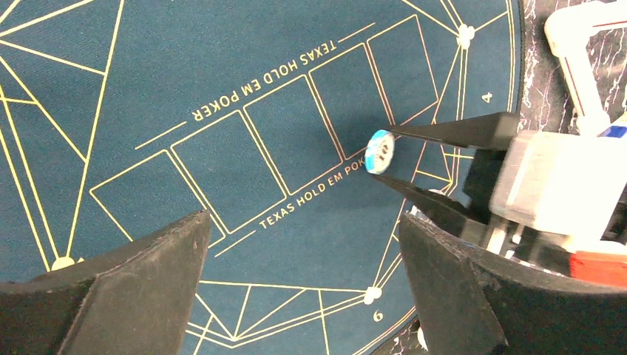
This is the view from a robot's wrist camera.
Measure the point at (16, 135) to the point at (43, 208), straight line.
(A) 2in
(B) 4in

(A) 2in

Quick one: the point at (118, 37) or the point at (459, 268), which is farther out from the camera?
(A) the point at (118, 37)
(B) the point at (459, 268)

(A) the point at (118, 37)

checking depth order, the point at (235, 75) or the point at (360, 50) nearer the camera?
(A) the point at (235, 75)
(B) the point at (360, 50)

(A) the point at (235, 75)

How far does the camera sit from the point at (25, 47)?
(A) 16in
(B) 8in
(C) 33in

(B) 8in

